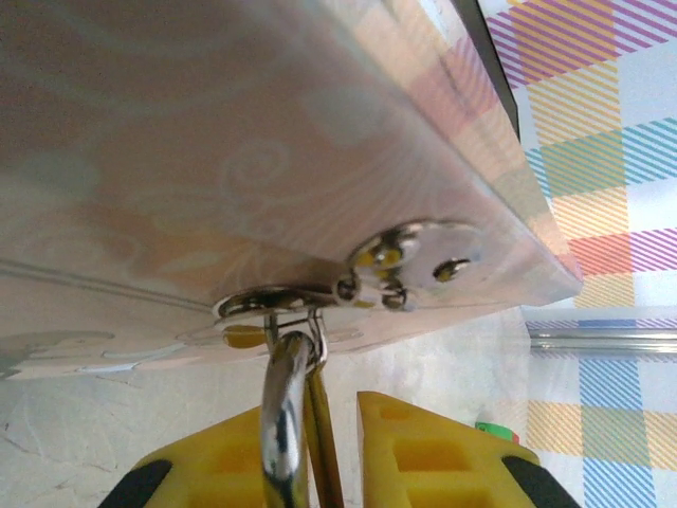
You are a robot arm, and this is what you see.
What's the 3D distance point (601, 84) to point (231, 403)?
About 50.1 centimeters.
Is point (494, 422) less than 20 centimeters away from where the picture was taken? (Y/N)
N.
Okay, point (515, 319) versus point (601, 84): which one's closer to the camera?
Point (601, 84).
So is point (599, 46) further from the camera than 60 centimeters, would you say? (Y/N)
N.
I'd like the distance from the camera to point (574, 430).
About 69.6 centimeters.
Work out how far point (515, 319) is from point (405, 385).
About 43.8 centimeters.
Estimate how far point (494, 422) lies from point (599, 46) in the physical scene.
About 44.5 centimeters.
